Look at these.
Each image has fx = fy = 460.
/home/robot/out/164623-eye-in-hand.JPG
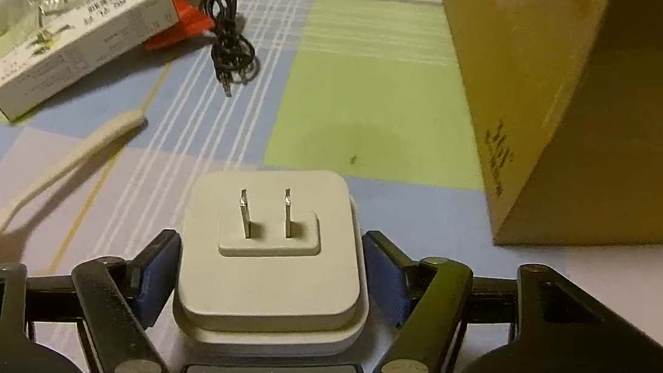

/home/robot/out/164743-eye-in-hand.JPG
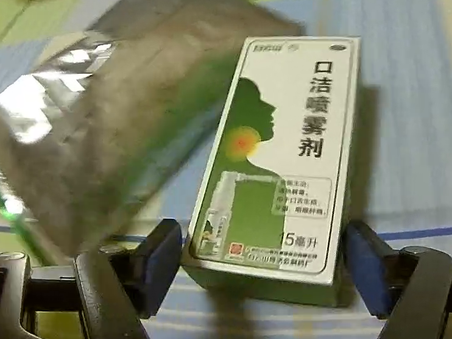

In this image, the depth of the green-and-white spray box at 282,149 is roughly 153 mm.
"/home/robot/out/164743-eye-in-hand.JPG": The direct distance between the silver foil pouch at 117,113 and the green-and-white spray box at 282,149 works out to 83 mm.
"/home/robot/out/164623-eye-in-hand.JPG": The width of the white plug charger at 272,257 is 50 mm.
